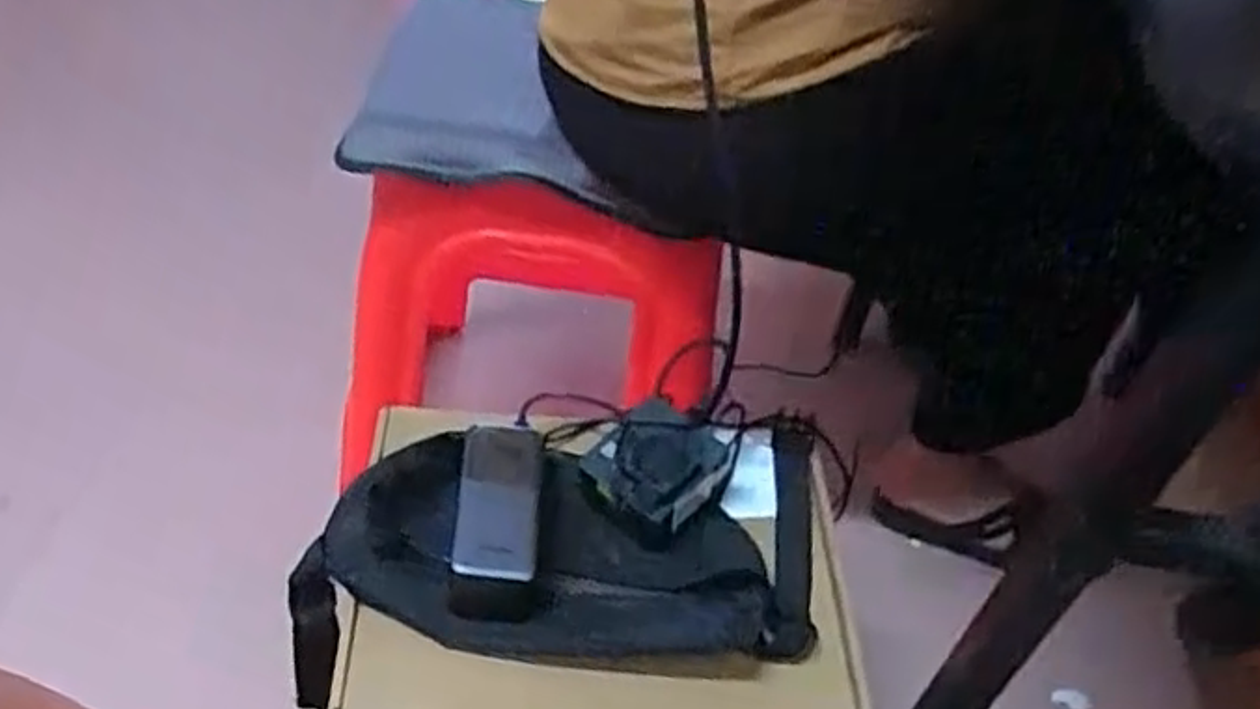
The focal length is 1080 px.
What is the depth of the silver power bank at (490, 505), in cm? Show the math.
Opposite edges: (504, 425), (491, 581)
Physical span ≈ 10.1 cm
Span in pixels = √((504 − 491)² + (581 − 425)²) = 157 px
Distance from the camera = focal length × physical span ÷ span in pixels = 1080 × 10.1 ÷ 157 = 69.5 cm
